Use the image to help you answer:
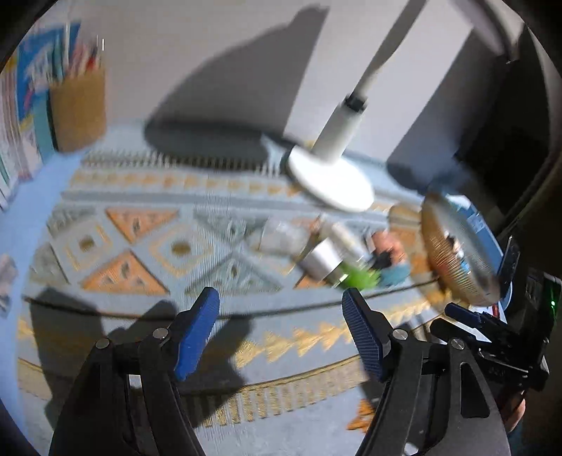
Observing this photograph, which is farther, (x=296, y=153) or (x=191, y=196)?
(x=296, y=153)

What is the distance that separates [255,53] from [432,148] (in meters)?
0.491

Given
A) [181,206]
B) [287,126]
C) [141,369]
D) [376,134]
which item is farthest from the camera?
[376,134]

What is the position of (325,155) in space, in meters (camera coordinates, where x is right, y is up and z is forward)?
(0.077, 0.129, 0.331)

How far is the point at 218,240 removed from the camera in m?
0.203

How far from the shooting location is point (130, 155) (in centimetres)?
22.7

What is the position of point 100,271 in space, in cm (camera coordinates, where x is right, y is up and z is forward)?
(-15.3, -3.2, 13.7)

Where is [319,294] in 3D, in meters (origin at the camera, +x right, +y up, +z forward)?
(0.040, -0.060, 0.204)

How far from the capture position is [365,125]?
371 mm

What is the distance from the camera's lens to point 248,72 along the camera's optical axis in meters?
0.260

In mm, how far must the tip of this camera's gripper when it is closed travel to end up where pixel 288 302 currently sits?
64

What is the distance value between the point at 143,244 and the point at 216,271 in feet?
0.240

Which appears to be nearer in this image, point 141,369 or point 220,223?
point 141,369

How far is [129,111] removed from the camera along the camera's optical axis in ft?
0.813

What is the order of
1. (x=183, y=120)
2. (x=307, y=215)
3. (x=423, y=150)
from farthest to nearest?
1. (x=423, y=150)
2. (x=183, y=120)
3. (x=307, y=215)

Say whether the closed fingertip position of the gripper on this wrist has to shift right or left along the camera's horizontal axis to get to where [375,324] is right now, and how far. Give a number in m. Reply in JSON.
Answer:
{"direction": "right", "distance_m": 0.042}

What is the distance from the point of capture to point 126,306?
132 mm

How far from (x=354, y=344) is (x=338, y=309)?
0.134 ft

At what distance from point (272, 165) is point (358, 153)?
0.757 ft

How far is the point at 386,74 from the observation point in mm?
277

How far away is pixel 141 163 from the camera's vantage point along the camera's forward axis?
226mm

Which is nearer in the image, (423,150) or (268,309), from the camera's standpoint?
(268,309)

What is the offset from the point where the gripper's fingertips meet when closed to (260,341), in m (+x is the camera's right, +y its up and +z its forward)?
(-0.014, -0.051, 0.026)

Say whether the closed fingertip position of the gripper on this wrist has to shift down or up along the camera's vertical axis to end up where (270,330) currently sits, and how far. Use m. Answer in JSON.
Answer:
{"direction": "down", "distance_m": 0.045}

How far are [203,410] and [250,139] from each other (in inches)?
14.39

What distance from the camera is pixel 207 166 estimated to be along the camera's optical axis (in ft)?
0.861

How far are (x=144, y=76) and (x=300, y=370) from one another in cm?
42.1
